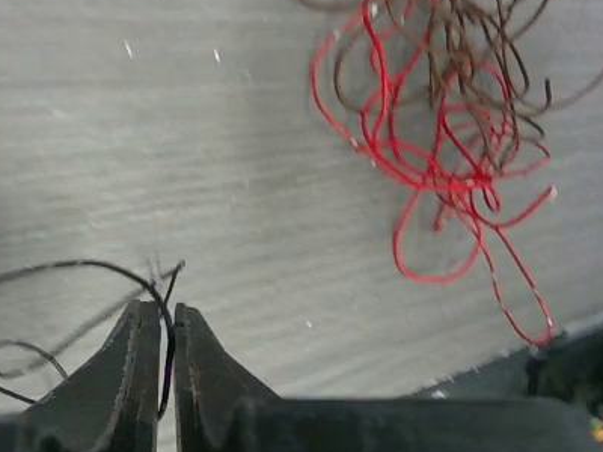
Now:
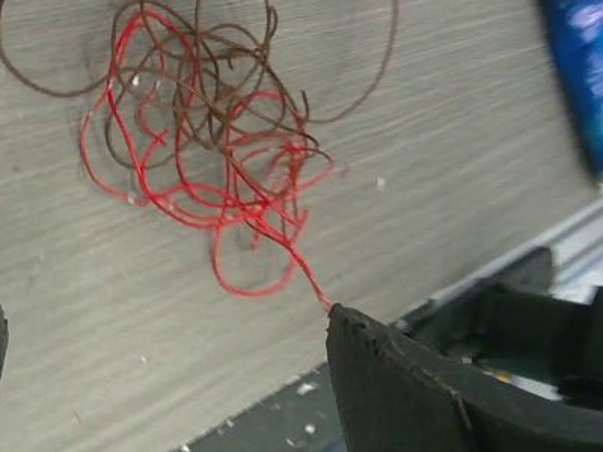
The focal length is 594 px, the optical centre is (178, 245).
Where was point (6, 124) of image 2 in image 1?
[250, 24]
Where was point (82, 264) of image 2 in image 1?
[280, 203]
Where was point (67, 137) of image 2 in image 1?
[300, 57]
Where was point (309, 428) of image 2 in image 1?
hidden
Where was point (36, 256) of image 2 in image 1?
[241, 182]
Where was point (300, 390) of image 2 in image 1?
[433, 397]
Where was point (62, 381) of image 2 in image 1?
[231, 329]
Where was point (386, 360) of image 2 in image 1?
on the gripper
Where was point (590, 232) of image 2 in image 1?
out of view
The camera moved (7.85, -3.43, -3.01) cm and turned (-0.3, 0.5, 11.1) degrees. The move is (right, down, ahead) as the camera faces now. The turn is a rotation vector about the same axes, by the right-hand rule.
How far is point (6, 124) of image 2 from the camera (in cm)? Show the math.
In image 1: (250, 24)
Lens distortion: small
Without the rotation = (250, 24) rotated by (0.3, -0.5, -11.1) degrees = (201, 11)
Shift in x = 201 - 6 = 195 px
Pixels from centre = 201 - 178 = 23 px
Depth = (focal length * move right - pixels from centre * move ahead) / shift = (594 * 7.85 - 23 * (-3.01)) / 195 = (4662.9 - (-69.23)) / 195 = 4732.13 / 195 = 24.3 cm
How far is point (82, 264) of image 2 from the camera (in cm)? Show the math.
In image 1: (280, 203)
Lens distortion: small
Without the rotation = (280, 203) rotated by (0.3, -0.5, -11.1) degrees = (264, 182)
Shift in x = 264 - 82 = 182 px
Pixels from centre = 264 - 178 = 86 px
Depth = (focal length * move right - pixels from centre * move ahead) / shift = (594 * 7.85 - 86 * (-3.01)) / 182 = (4662.9 - (-258.86)) / 182 = 4921.76 / 182 = 27.0 cm
